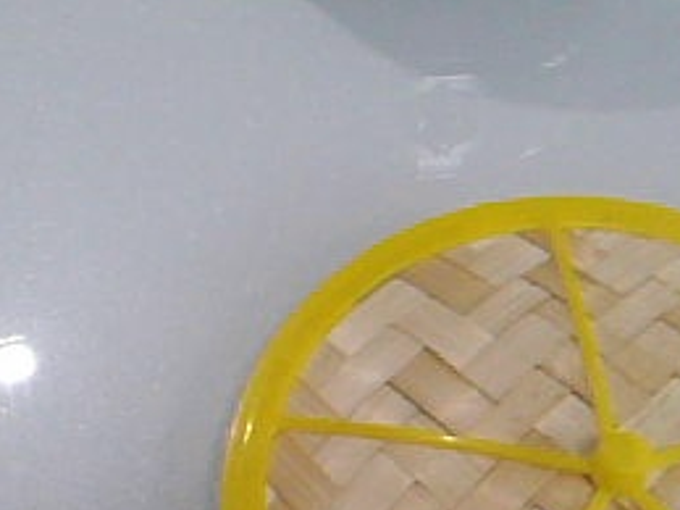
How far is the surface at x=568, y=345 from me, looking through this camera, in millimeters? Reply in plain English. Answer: From the viewpoint of this photo, the surface at x=568, y=345 is 395 millimeters away.
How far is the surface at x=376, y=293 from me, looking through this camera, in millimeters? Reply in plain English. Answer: From the viewpoint of this photo, the surface at x=376, y=293 is 418 millimeters away.
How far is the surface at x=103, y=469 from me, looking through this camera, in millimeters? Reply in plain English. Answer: From the viewpoint of this photo, the surface at x=103, y=469 is 404 millimeters away.
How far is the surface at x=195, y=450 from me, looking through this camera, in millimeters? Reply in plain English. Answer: From the viewpoint of this photo, the surface at x=195, y=450 is 409 millimeters away.
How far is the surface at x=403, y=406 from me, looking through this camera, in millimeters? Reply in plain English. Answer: From the viewpoint of this photo, the surface at x=403, y=406 is 385 millimeters away.
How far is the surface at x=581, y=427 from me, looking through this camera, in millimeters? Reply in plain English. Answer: From the viewpoint of this photo, the surface at x=581, y=427 is 373 millimeters away.
